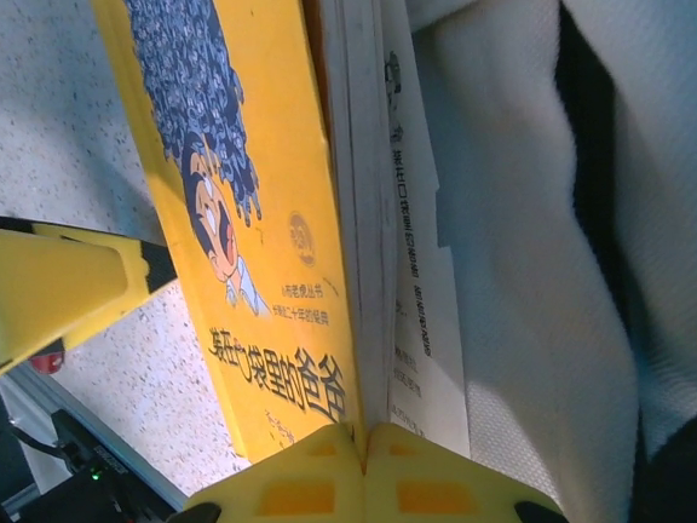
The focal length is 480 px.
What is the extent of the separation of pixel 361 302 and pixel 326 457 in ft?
0.090

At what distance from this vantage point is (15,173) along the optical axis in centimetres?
31.7

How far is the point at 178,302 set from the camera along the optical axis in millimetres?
236

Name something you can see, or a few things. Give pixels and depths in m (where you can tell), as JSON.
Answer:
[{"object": "yellow cover", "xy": [236, 160], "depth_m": 0.112}, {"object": "backpack fabric", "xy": [551, 220]}]

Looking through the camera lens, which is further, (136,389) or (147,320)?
(136,389)

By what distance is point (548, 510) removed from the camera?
5.9cm

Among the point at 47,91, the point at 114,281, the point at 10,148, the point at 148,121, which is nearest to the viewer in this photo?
the point at 114,281

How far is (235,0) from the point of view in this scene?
0.091m

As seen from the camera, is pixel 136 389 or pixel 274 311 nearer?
pixel 274 311

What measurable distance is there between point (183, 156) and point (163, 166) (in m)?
0.025

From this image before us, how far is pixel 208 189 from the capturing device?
0.134 meters

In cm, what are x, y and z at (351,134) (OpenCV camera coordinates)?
(0.1, -2.1, 8.0)

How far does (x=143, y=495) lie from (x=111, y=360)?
0.124m

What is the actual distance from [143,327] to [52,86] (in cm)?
13.4

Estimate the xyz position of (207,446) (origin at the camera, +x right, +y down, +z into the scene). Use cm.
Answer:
(-8.2, 10.8, 27.4)

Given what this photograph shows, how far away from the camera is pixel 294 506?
0.231 ft

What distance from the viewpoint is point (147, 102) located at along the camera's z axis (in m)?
0.159

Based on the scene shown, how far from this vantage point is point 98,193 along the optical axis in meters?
0.252
